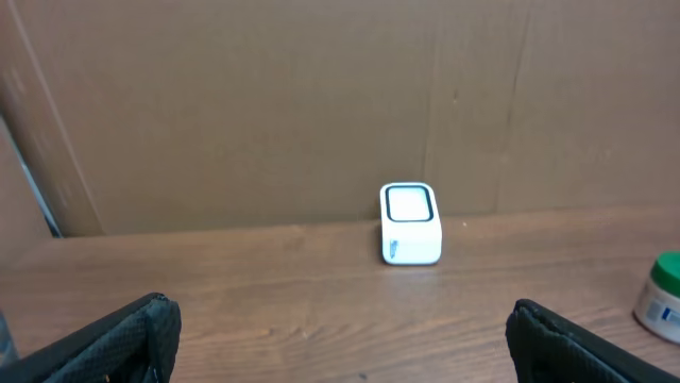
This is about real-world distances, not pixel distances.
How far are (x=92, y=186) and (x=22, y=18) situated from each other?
29.7 cm

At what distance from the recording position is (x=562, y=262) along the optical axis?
0.528 meters

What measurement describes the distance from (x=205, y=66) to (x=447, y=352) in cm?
54.8

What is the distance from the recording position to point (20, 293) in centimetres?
52.2

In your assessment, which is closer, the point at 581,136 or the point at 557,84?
the point at 557,84

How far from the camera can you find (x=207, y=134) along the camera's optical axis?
2.027 feet

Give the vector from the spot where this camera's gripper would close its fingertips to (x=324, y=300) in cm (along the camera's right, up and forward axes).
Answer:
(-2.3, -11.6, 38.4)

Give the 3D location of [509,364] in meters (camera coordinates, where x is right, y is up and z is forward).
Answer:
(0.185, -0.189, 0.377)

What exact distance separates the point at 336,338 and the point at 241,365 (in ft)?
0.370

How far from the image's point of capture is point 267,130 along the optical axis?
0.610 metres

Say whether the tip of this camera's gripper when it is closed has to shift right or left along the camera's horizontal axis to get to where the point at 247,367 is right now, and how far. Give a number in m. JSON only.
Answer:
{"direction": "left", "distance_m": 0.106}

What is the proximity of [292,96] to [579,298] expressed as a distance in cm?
51.8

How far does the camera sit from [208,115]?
0.603 m

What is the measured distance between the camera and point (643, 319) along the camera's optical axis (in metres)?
0.409

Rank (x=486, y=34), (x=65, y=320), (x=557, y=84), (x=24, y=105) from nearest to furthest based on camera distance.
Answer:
(x=65, y=320)
(x=486, y=34)
(x=557, y=84)
(x=24, y=105)

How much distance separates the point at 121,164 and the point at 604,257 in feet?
2.795

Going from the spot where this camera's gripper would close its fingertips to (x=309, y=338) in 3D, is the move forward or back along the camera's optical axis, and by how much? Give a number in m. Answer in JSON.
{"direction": "forward", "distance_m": 0.327}

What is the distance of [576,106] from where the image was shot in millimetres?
587

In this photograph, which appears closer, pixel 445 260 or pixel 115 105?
pixel 445 260

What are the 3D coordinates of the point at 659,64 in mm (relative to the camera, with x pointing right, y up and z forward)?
(519, 210, 559)

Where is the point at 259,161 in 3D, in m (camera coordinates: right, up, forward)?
(-0.151, 0.058, 0.637)

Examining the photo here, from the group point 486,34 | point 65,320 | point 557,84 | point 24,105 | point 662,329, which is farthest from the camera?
point 24,105

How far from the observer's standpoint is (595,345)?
2.70 inches

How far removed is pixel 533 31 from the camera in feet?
1.749

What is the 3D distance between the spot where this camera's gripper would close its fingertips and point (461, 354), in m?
0.359

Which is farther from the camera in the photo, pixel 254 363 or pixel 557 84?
pixel 557 84

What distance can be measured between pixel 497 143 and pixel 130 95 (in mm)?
650
